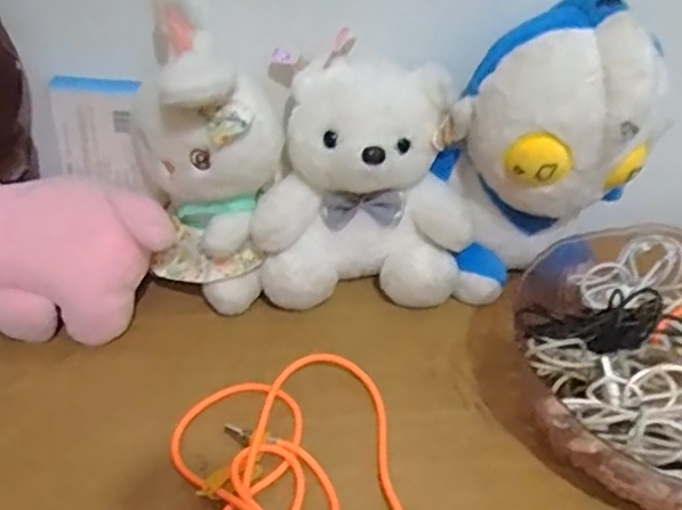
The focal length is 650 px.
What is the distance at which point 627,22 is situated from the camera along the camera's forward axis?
476 mm

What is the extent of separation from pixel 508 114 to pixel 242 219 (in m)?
0.22

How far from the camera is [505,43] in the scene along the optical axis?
0.51m

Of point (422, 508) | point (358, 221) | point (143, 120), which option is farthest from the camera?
point (358, 221)

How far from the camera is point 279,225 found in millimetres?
530

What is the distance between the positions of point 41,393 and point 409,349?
30.6 cm

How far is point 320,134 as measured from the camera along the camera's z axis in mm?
514

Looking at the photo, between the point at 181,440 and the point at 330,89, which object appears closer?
the point at 181,440

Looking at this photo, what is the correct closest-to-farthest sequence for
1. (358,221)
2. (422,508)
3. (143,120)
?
(422,508) → (143,120) → (358,221)

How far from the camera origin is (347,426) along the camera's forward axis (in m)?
0.49

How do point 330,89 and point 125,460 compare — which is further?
point 330,89

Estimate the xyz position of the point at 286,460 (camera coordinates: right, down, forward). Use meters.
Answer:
(-0.040, 0.148, 0.458)

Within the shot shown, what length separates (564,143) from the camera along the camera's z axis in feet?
1.59

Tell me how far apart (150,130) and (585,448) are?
1.258ft

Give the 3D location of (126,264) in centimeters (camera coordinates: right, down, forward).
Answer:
(-17.0, 0.7, 50.5)

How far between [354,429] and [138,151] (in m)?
0.29

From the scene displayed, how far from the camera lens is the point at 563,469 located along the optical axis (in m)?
0.47

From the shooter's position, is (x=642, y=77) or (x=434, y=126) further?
(x=434, y=126)

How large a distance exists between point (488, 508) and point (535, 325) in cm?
13.5

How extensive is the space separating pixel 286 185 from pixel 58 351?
9.40 inches

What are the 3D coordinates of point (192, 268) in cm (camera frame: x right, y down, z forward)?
(-12.9, 1.2, 55.8)

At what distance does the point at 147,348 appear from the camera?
1.778 feet

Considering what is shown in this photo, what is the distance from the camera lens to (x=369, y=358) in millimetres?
545
